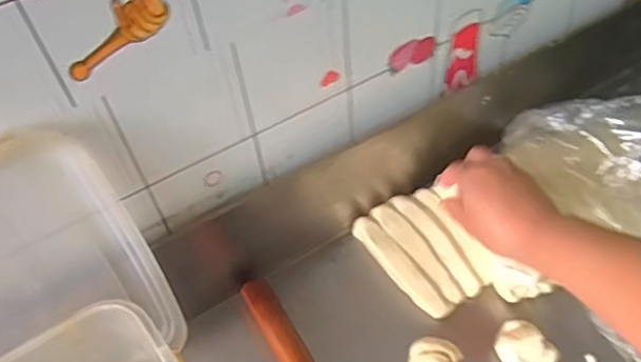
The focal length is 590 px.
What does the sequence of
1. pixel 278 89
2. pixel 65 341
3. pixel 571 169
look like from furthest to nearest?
pixel 571 169
pixel 278 89
pixel 65 341

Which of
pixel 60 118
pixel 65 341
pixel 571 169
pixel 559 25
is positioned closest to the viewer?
pixel 60 118

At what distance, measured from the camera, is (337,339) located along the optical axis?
543 millimetres

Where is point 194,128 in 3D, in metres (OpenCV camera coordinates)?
(-0.102, -0.042, 0.488)

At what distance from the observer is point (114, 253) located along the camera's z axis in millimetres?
473

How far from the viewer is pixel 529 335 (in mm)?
504

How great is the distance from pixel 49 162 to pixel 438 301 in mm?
345

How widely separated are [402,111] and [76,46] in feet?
1.071

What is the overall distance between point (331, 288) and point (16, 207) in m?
0.285

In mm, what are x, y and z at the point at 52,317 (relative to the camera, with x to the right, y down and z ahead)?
(-222, 113, 491)

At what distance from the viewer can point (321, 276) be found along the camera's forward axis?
58.6cm

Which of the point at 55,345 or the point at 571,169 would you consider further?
the point at 571,169

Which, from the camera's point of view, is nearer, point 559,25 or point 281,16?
point 281,16

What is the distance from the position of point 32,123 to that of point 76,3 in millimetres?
87

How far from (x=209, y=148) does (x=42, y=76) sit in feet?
0.494

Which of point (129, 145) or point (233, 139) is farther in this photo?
point (233, 139)

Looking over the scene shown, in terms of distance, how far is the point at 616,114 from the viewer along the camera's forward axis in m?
0.545

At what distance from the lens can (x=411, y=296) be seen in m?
0.558

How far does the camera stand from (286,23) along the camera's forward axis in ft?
1.537

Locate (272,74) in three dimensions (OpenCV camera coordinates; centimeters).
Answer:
(-3.9, -8.7, 49.0)

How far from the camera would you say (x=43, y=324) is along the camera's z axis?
491mm

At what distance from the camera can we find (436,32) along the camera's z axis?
565 millimetres

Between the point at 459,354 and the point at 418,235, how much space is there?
12.4cm
